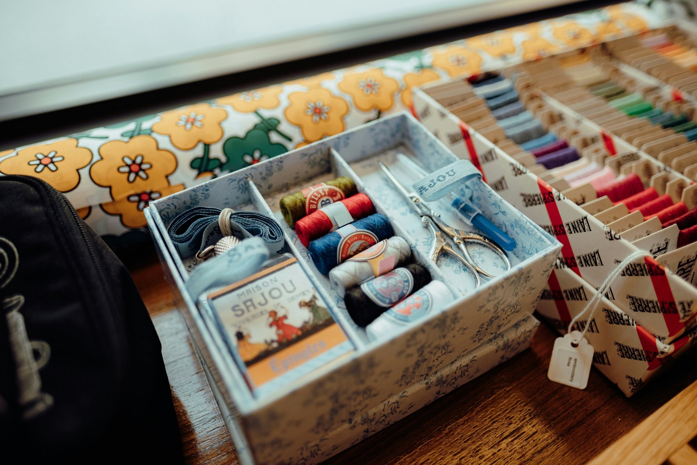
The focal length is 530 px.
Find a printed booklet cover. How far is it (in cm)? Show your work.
Location: (277, 324)
Edge pixels: (226, 286), (328, 360)
Size in pixels = √((328 − 226)² + (360 − 286)²) = 126 px
True size ≈ 5.9 cm
Depth = focal length × true size ÷ size in pixels = 530 × 5.9 ÷ 126 = 24.8 cm
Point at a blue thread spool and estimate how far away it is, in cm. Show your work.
Location: (351, 242)
Edge pixels: (312, 259), (389, 221)
Size in pixels = √((389 − 312)² + (259 − 221)²) = 86 px
True size ≈ 4.7 cm
Depth = focal length × true size ÷ size in pixels = 530 × 4.7 ÷ 86 = 29.0 cm
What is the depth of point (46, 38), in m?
0.380
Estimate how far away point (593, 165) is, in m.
0.367
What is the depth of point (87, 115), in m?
0.410
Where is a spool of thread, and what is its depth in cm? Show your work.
Location: (410, 310)
Edge pixels: (368, 335), (447, 288)
Size in pixels = √((447 − 368)² + (335 − 288)²) = 92 px
True size ≈ 4.5 cm
Depth = focal length × true size ÷ size in pixels = 530 × 4.5 ÷ 92 = 25.9 cm
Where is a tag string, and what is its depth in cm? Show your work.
Location: (601, 293)
Edge pixels: (571, 343), (637, 250)
Size in pixels = √((637 − 571)² + (343 − 250)²) = 114 px
True size ≈ 5.9 cm
Depth = focal length × true size ÷ size in pixels = 530 × 5.9 ÷ 114 = 27.4 cm
